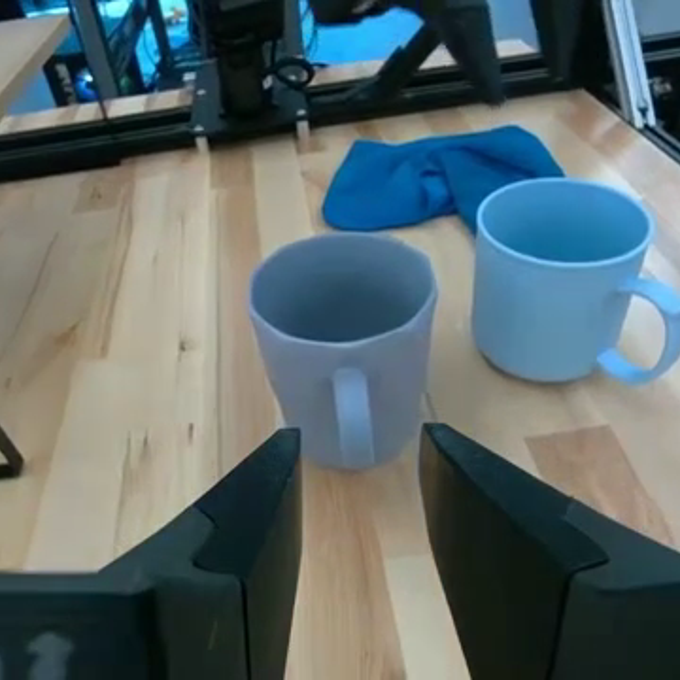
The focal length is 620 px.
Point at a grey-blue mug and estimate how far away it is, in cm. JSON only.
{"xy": [342, 291], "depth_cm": 32.8}
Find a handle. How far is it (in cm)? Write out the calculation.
Pixel: (352, 393)
Endpoints: (348, 370), (359, 467)
Apparent size = sqrt((359 - 348)^2 + (467 - 370)^2) = 98 px
Physical size: about 4.2 cm
Depth = focal length * physical size / apparent size = 620 * 4.2 / 98 = 26.6 cm
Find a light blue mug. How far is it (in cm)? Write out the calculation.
Pixel: (565, 229)
Endpoints: (578, 377), (582, 181)
Apparent size = sqrt((582 - 578)^2 + (377 - 181)^2) = 196 px
Physical size: about 10.9 cm
Depth = focal length * physical size / apparent size = 620 * 10.9 / 196 = 34.5 cm
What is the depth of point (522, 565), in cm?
6.6
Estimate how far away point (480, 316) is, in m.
0.354
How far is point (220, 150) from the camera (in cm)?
64.5
